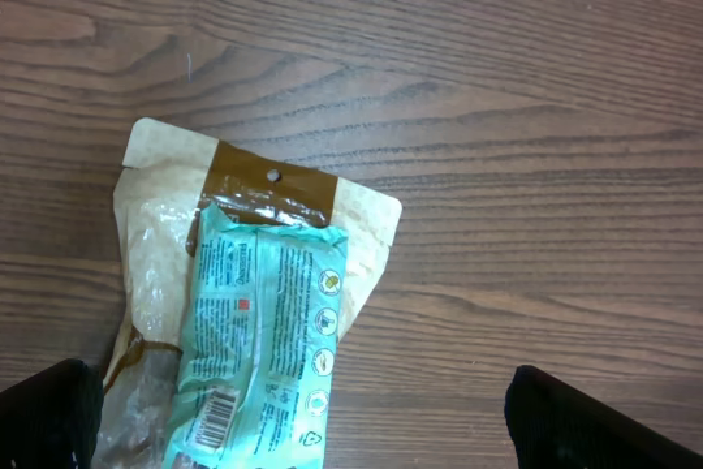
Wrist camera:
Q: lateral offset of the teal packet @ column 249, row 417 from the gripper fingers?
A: left 22 mm
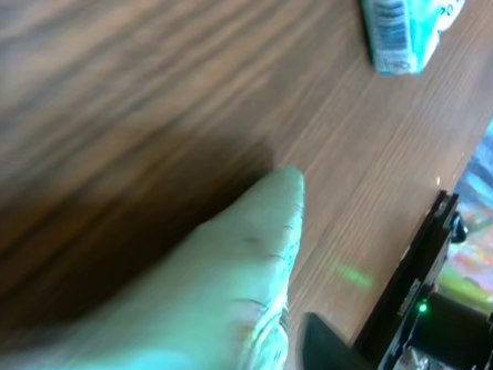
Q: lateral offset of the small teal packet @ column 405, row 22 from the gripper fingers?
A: right 74 mm
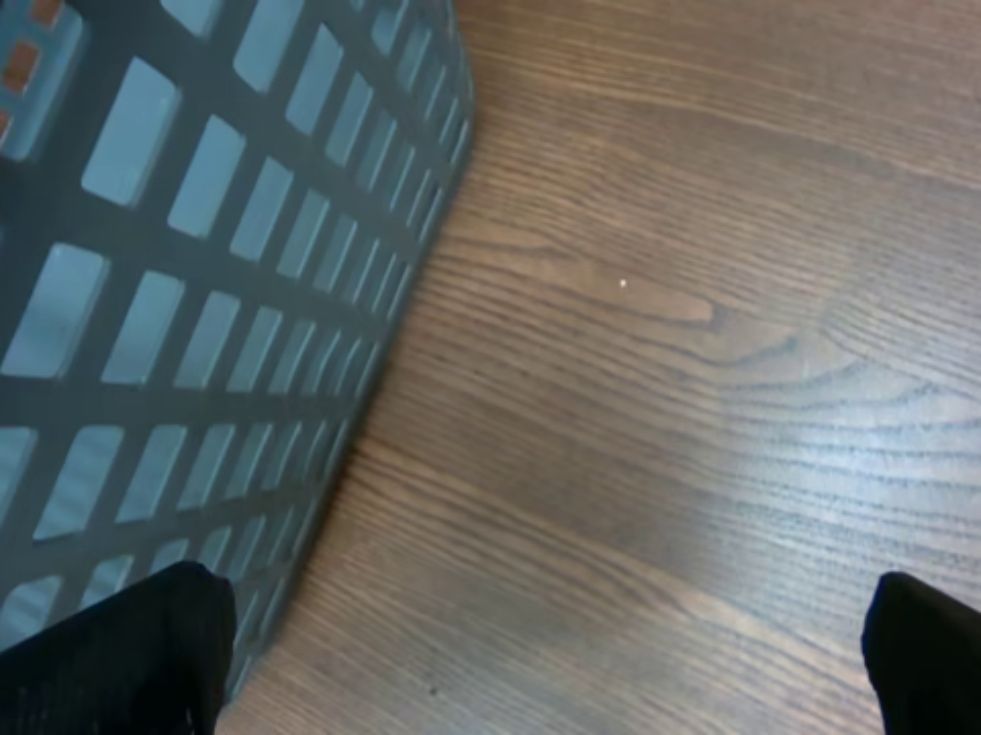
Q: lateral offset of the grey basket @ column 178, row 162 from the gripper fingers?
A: left 76 mm
